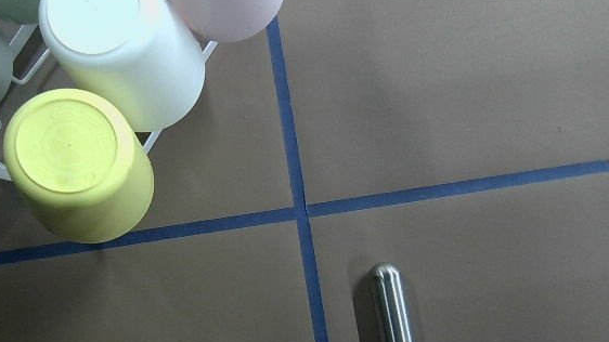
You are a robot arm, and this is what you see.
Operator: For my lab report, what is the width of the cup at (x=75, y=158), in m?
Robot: 0.058 meters
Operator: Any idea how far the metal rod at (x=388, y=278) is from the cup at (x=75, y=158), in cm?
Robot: 23.1 centimeters
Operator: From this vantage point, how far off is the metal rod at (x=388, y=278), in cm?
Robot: 36.2 centimeters
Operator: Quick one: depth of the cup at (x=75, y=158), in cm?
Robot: 22.8 centimeters
